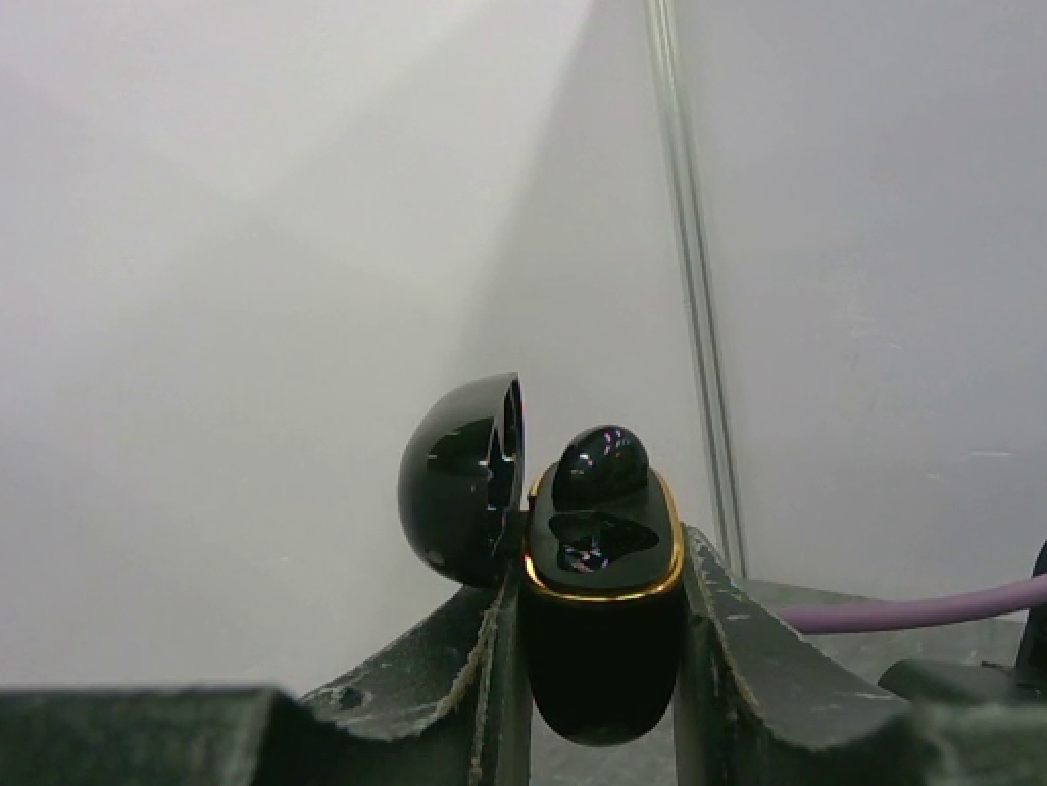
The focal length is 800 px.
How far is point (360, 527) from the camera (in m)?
0.763
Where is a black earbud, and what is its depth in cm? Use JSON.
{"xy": [605, 460], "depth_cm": 14.1}
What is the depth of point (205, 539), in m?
0.669
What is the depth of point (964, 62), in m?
0.766
